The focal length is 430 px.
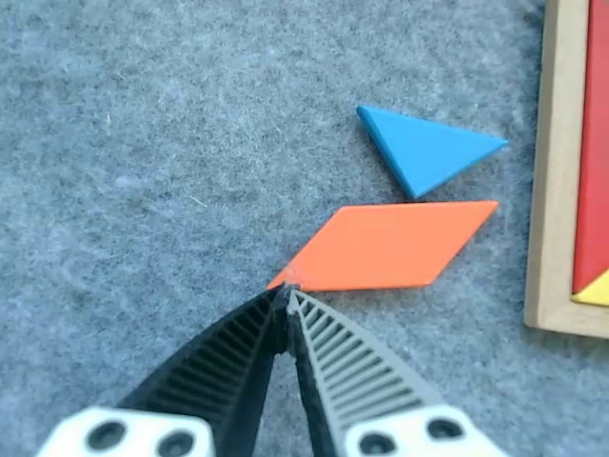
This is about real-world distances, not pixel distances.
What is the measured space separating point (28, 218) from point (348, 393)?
115mm

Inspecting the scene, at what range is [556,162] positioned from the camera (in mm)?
130

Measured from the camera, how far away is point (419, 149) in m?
0.130

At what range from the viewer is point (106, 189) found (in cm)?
13.8

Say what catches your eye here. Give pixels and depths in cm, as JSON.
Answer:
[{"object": "blue triangle", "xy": [424, 149], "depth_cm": 13.0}, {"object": "orange parallelogram", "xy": [385, 248], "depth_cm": 12.7}]

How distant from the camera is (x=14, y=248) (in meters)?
0.136

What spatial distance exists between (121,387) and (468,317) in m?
0.109

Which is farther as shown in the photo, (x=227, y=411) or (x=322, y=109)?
(x=322, y=109)

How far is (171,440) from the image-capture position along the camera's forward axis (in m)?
0.072

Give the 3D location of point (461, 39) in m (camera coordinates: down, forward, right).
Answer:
(-0.063, 0.143, 0.052)

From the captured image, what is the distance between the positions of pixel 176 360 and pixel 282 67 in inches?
3.83

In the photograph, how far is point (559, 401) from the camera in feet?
0.432

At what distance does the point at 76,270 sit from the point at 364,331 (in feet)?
0.304

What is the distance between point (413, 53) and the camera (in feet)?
0.469

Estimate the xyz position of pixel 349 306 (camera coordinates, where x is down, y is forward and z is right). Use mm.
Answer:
(24, 135, 14)

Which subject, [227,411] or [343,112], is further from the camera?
[343,112]

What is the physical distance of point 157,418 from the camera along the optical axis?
0.243 ft
